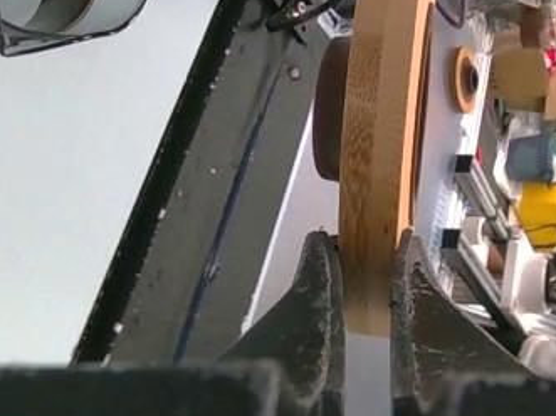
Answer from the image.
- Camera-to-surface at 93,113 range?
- Approximately 404 mm.
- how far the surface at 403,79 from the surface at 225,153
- Approximately 389 mm.
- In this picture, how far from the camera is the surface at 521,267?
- Approximately 1111 mm.
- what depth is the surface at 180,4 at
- Approximately 460 mm.
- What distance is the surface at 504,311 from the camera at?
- Approximately 1091 mm.
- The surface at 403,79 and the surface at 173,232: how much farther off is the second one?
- Approximately 341 mm.
